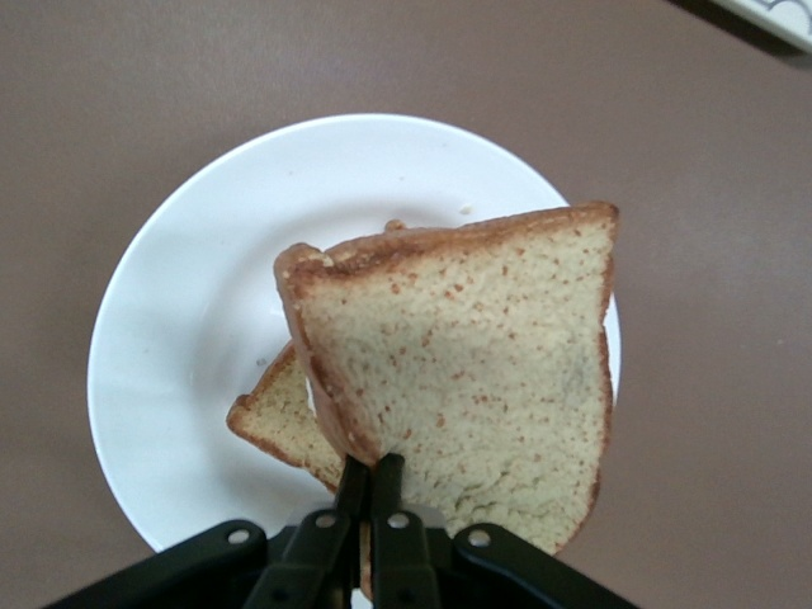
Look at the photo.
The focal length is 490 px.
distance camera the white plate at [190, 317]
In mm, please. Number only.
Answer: 199
